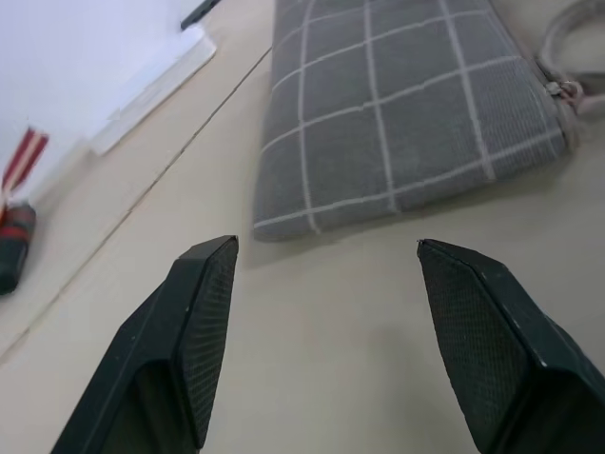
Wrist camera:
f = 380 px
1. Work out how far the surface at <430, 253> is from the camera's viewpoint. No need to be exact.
10 cm
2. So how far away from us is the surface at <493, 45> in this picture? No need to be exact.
16 cm
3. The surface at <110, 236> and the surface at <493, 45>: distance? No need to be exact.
27 cm
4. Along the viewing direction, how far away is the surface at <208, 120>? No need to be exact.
32 cm
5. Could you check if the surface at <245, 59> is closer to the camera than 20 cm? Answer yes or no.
no
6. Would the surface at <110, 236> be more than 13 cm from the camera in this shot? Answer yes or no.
yes
